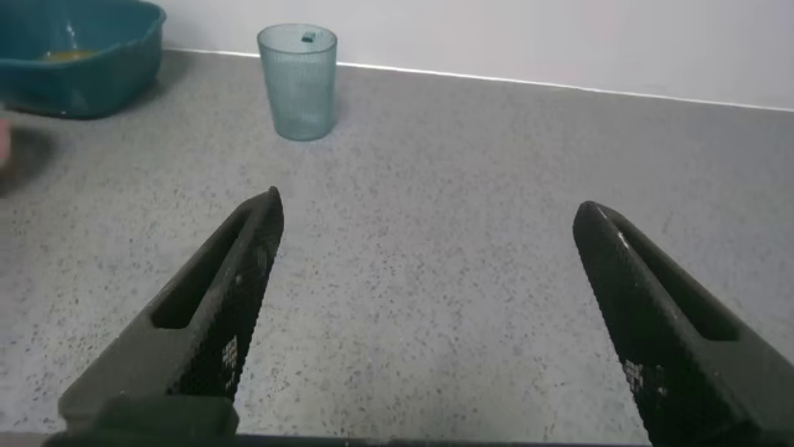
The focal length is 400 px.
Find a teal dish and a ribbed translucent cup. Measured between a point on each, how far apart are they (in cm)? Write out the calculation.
Teal dish: pixel (83, 87), depth ~ 43.3 cm
Ribbed translucent cup: pixel (290, 87), depth ~ 43.2 cm
Difference in the image plane ~ 22.6 cm
Depth difference = 43.3 - 43.2 = 0.1 cm
Total distance = sqrt(difference in the image plane**2 + depth difference**2) = sqrt(22.6**2 + 0.1**2) = 22.6 cm
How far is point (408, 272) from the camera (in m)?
0.354
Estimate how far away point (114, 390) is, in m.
0.062
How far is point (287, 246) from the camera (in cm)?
36.3
